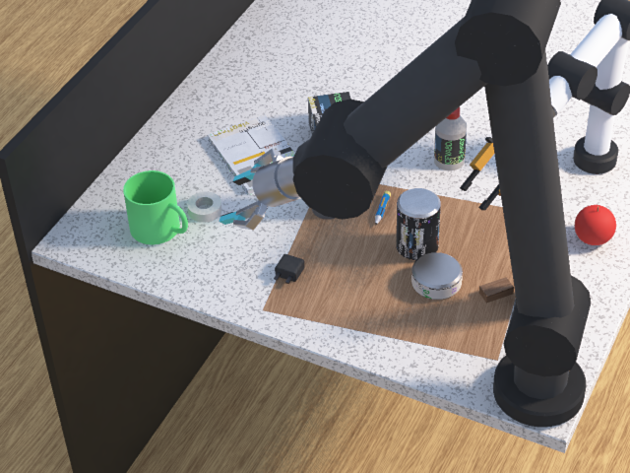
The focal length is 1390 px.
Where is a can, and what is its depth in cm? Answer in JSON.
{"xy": [417, 223], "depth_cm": 233.4}
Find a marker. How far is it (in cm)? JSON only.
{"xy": [382, 207], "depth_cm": 248.3}
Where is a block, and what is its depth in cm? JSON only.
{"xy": [496, 290], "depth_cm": 232.4}
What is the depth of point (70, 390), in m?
2.73
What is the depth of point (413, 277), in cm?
233.3
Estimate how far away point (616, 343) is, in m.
3.33
